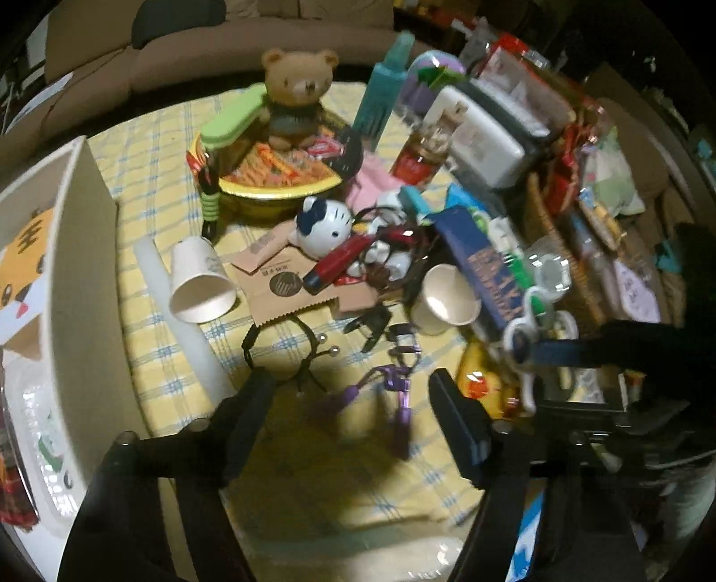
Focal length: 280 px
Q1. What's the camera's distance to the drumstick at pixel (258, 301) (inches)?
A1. not in frame

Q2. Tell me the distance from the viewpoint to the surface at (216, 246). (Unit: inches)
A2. 8.3

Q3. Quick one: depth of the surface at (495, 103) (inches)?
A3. 11.2

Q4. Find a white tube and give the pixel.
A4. (191, 345)

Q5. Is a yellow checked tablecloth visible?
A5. yes

